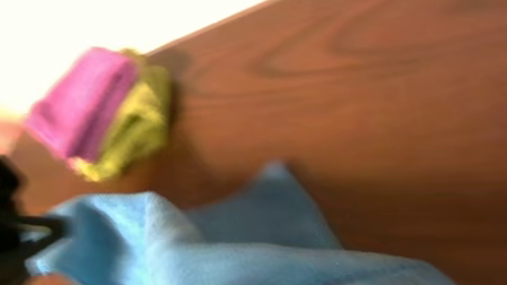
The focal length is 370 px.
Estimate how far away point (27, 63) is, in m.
0.800
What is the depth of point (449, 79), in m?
0.262
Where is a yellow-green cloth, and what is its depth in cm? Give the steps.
Pixel: (134, 138)
Endpoints: (107, 178), (158, 66)
Span in pixels = sqrt((158 - 107)^2 + (178 - 66)^2) = 123 px
Physical span: about 16.6 cm
Distance = focal length * physical span / span in pixels = 370 * 16.6 / 123 = 49.9 cm
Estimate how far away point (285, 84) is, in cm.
36.9
